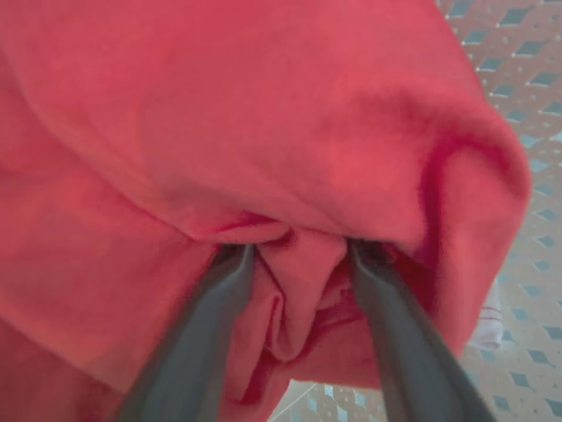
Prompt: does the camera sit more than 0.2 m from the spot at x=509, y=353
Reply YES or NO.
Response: NO.

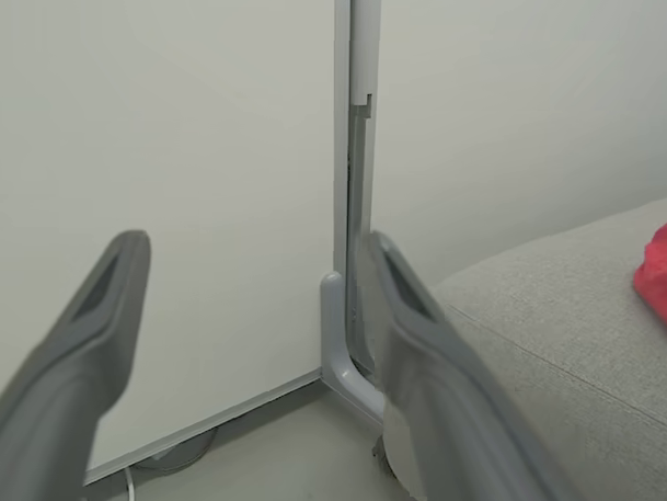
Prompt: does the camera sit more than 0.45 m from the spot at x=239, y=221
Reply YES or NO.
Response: YES.

